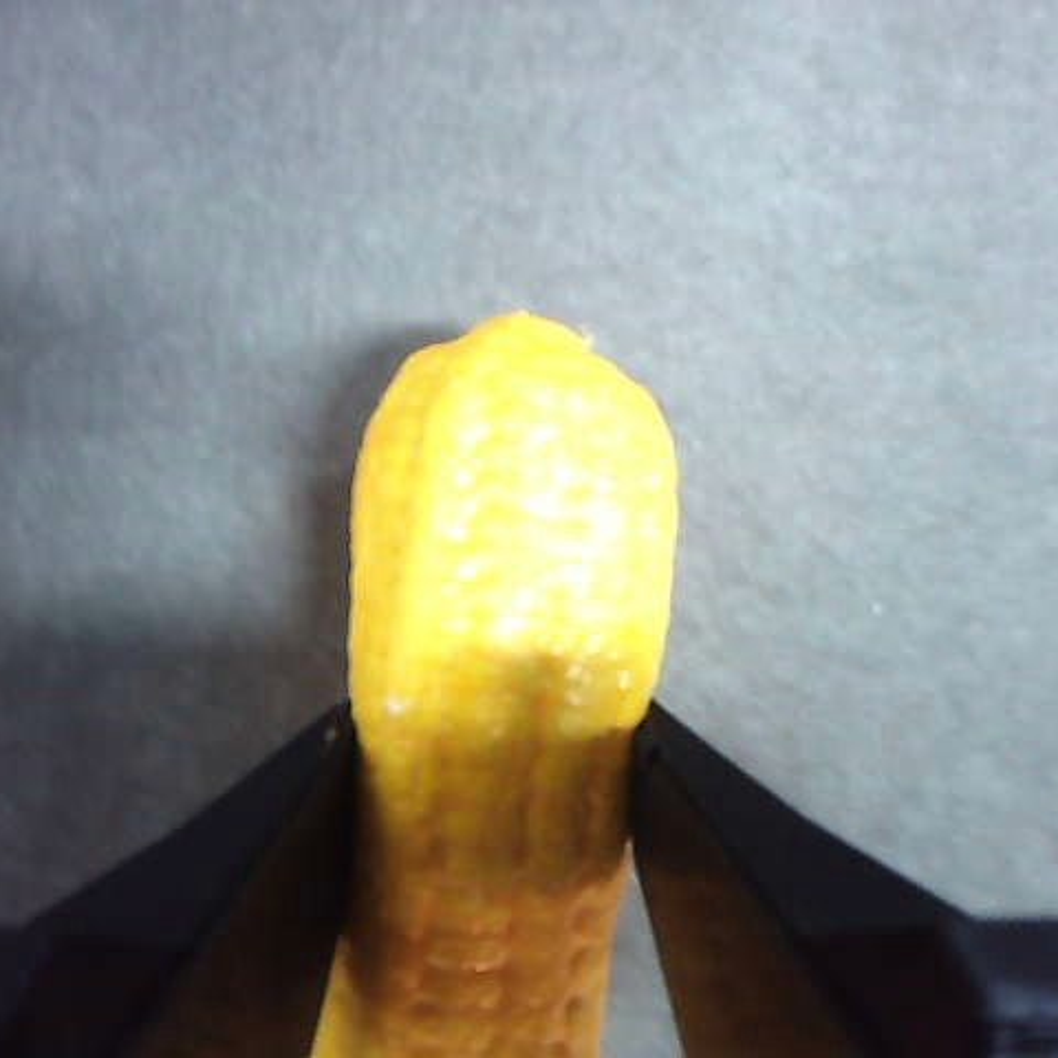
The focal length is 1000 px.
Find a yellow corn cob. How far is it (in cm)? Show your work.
Position in the image: (516, 468)
Endpoints: (352, 680), (646, 700)
Size in pixels = √((646 - 352)² + (700 - 680)²) = 295 px
Physical size ≈ 3.5 cm
Depth = focal length · physical size / size in pixels = 1000 · 3.5 / 295 = 11.9 cm
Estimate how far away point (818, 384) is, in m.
0.16
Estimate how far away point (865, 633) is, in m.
0.16
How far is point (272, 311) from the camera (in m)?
0.16
